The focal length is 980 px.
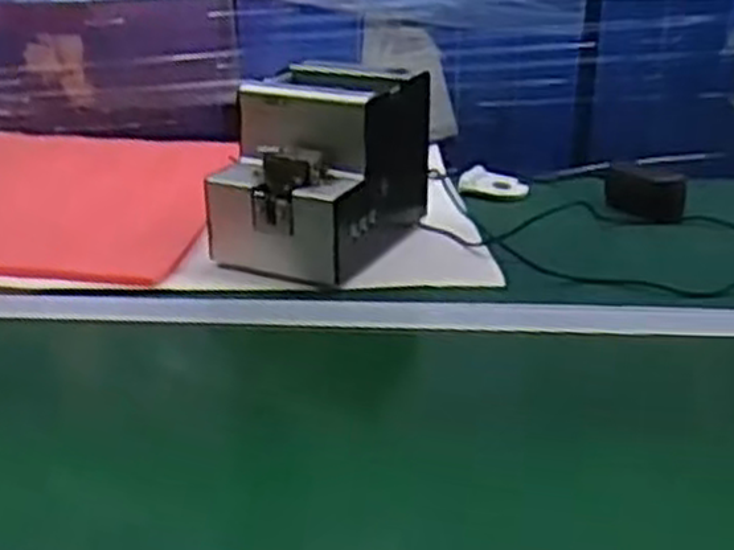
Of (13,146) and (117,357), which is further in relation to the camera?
(117,357)

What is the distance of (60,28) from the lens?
1.119 metres

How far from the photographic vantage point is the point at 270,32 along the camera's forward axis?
1.138m

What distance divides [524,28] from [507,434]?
51.0 cm

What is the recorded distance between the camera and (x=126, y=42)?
1.129 m

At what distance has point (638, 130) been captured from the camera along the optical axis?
1174mm

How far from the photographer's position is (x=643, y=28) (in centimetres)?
113.5

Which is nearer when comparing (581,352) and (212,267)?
(212,267)

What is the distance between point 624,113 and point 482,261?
0.415 m

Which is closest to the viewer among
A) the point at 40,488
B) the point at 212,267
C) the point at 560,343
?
the point at 212,267

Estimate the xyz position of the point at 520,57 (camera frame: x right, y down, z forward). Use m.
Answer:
(0.177, -0.251, 1.139)

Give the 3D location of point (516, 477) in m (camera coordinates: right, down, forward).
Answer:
(0.194, 0.264, 1.282)

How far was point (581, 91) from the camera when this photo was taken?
3.798 ft

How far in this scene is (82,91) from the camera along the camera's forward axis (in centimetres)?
115.0

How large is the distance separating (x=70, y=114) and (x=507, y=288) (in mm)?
630

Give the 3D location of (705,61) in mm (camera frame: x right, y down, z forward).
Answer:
(391, -247, 1151)

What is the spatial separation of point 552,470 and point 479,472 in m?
0.095

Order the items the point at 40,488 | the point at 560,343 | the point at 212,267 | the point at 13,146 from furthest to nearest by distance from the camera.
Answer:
the point at 40,488, the point at 560,343, the point at 13,146, the point at 212,267

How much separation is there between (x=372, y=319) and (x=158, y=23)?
0.510 meters

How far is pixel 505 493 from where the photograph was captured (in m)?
1.282

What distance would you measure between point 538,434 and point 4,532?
768 millimetres

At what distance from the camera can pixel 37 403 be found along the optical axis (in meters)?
1.370

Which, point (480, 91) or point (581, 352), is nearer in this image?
point (480, 91)
